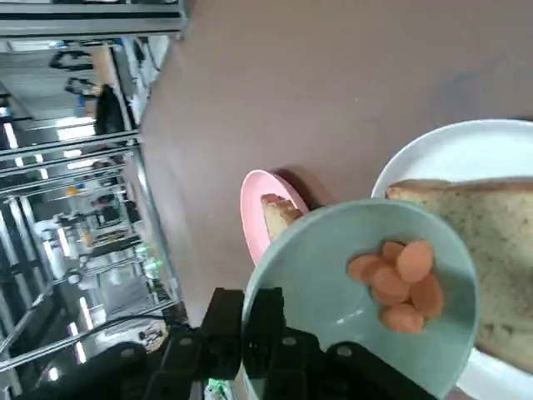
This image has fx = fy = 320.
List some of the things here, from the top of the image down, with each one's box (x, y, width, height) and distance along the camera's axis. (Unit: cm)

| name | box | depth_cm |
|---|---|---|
| white plate | [371, 120, 162, 280] | 18.5 |
| pink bowl | [241, 170, 68, 95] | 45.0 |
| bread slice | [386, 180, 147, 191] | 17.3 |
| bread slice | [262, 193, 40, 48] | 35.6 |
| orange carrot slice | [396, 241, 38, 42] | 16.3 |
| orange carrot slice | [381, 241, 24, 23] | 17.2 |
| orange carrot slice | [347, 254, 34, 27] | 17.9 |
| orange carrot slice | [361, 260, 30, 25] | 17.5 |
| orange carrot slice | [371, 266, 39, 32] | 17.1 |
| orange carrot slice | [410, 273, 34, 45] | 16.5 |
| orange carrot slice | [371, 288, 37, 18] | 17.7 |
| orange carrot slice | [381, 304, 43, 29] | 16.9 |

